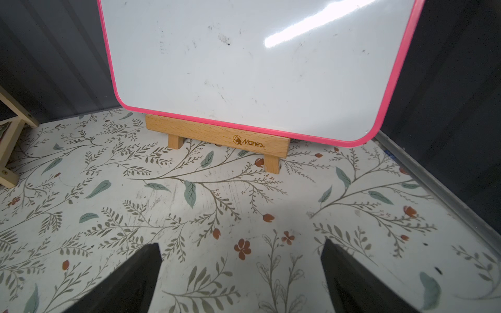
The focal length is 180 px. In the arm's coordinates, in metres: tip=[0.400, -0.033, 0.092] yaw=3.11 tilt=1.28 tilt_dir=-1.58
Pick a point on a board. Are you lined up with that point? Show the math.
Board: at (289, 68)
Spot straight below the gripper: (251, 291)
Gap right in the image ≈ 0.050 m
Gap up in the image ≈ 0.155 m
Image right, in the arm's axes = (cos(yaw), sin(yaw)) = (cos(3.11), sin(3.11)) = (-1.000, 0.032)
Image up, in the arm's axes = (-sin(yaw), cos(yaw)) = (-0.032, -1.000)
Move = gap right × image right + gap up × image up = 0.050 × (-1.000, 0.032) + 0.155 × (-0.032, -1.000) = (-0.055, -0.153) m
Target = tip + move = (0.400, -0.033) + (-0.055, -0.153) = (0.345, -0.186) m
Length of the move = √((-0.055)² + (-0.153)²) = 0.163 m
Lined up (within 0.02 m)? 0.163 ≥ 0.02, so no
